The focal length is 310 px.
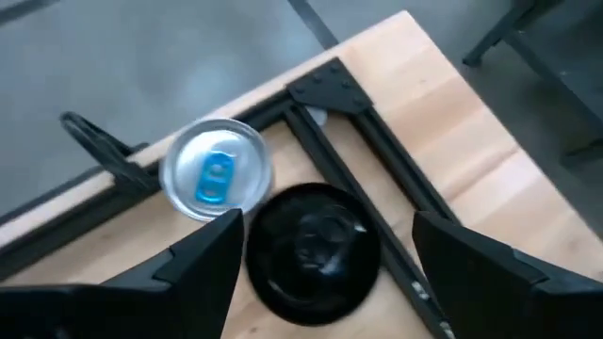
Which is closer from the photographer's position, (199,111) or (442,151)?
(442,151)

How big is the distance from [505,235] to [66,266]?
389 mm

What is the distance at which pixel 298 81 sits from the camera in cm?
28.9

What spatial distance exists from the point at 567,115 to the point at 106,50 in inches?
73.47

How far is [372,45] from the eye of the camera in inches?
13.04

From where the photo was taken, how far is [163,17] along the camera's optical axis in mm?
1301

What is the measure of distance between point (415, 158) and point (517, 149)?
4.48 inches

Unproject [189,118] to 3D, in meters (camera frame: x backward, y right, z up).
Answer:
(-1.183, -0.457, 0.200)

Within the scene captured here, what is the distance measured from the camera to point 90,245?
0.857ft

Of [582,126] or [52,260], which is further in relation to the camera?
[582,126]

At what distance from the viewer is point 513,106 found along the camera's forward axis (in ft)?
3.890

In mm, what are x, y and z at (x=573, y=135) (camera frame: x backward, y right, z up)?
(-1158, 1021, 132)

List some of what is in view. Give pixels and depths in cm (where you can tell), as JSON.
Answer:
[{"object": "black-topped can", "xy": [313, 247]}, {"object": "silver can", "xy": [215, 171], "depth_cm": 14.8}]

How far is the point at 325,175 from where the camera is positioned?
0.924 feet

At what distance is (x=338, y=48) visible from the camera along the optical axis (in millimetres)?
329

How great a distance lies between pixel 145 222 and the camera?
0.883 ft

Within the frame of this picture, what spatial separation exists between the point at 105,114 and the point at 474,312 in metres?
1.391

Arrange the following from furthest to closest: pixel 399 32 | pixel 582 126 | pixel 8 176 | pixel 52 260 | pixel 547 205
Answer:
pixel 582 126 > pixel 8 176 > pixel 399 32 > pixel 547 205 > pixel 52 260
